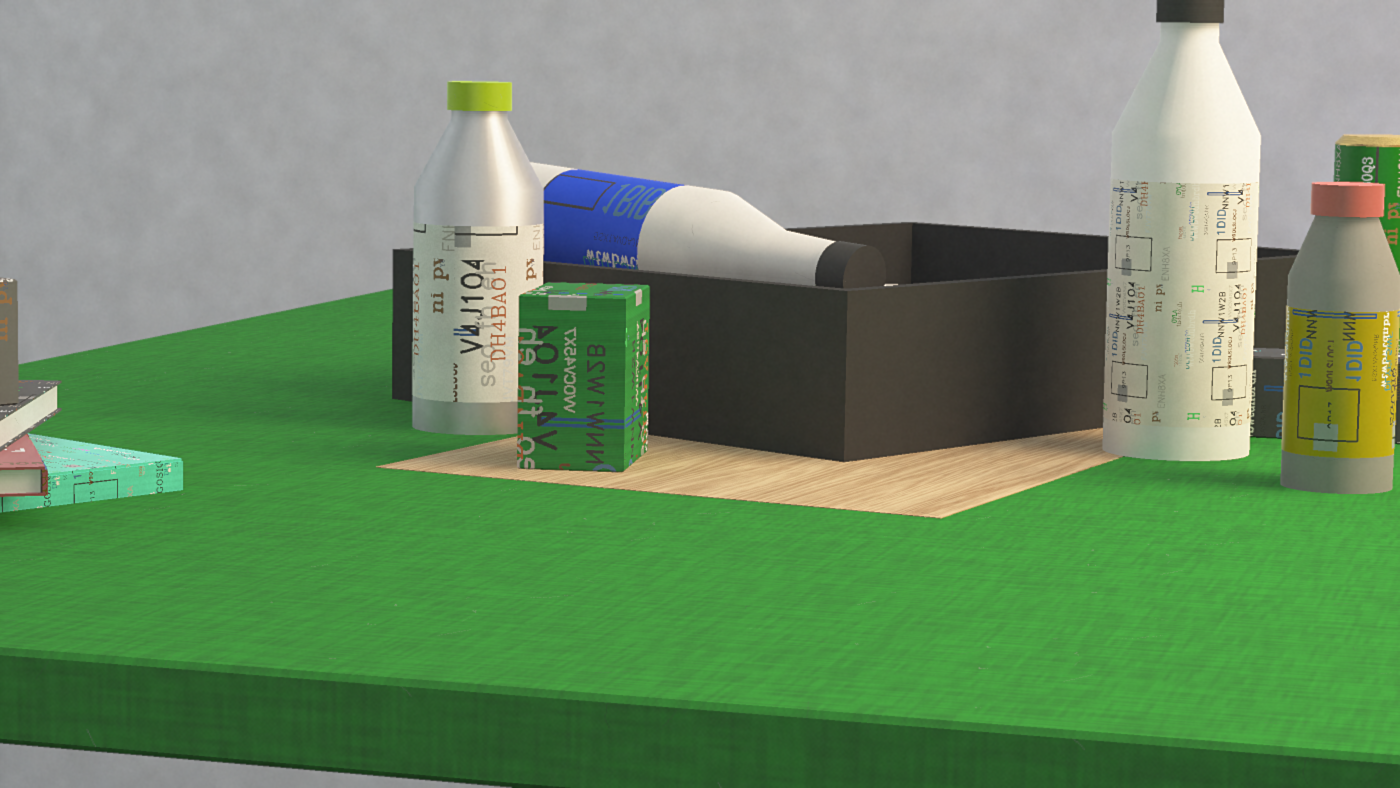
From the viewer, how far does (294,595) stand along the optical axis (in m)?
1.065

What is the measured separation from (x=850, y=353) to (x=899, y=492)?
0.338 feet

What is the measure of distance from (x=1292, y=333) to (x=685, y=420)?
11.25 inches

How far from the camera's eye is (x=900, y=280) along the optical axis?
73.83 inches

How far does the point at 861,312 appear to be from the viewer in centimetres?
140.5

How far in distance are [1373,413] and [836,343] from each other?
9.13 inches

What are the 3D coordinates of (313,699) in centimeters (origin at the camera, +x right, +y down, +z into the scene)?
(-11.3, 8.9, 94.2)

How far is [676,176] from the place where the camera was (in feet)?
13.481

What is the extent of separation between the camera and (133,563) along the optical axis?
1.122 meters

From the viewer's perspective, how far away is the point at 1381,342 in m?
1.333

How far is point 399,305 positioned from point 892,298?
29.7cm

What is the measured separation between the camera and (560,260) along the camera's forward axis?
1.562 metres

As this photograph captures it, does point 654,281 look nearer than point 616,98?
Yes

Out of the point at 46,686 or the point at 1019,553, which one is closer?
the point at 46,686

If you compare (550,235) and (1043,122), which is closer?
(550,235)

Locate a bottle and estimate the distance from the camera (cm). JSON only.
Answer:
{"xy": [1182, 251], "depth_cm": 141.8}

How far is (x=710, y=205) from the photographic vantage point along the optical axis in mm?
1511

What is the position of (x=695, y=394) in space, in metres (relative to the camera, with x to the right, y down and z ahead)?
(-0.002, 0.000, 1.465)
